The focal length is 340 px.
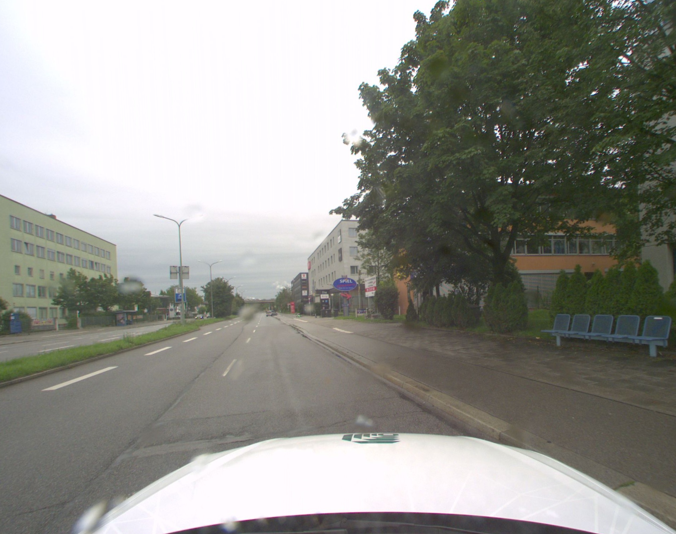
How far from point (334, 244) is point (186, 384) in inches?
2288

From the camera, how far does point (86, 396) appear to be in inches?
267

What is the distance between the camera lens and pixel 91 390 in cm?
740

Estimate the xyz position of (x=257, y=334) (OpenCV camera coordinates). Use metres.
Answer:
(-5.21, 4.46, 23.12)

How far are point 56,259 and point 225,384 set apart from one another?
74.3 metres

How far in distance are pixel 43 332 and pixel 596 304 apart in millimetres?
53306

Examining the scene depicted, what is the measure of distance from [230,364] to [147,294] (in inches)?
3058

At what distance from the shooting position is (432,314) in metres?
15.4

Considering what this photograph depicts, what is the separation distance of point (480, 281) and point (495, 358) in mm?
12429

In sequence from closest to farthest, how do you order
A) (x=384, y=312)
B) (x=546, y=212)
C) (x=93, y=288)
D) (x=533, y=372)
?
(x=533, y=372) < (x=546, y=212) < (x=384, y=312) < (x=93, y=288)

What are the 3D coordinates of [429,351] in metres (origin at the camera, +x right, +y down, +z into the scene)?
(2.64, 2.38, 9.50)

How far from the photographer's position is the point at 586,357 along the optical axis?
21.7ft

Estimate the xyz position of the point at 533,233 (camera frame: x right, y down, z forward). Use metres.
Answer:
(8.74, -1.47, 14.84)

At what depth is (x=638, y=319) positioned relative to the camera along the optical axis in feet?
21.0

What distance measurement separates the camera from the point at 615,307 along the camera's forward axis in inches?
274

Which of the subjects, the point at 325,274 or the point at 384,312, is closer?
the point at 384,312

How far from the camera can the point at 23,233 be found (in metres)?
57.4

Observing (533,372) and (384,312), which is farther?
(384,312)

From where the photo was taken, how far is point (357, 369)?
27.3ft

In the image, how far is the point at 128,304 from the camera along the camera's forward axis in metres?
77.9

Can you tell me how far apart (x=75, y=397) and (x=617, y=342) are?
1125cm

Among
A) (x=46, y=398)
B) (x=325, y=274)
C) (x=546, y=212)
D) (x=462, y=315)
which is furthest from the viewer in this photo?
(x=325, y=274)

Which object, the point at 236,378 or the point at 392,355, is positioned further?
the point at 392,355
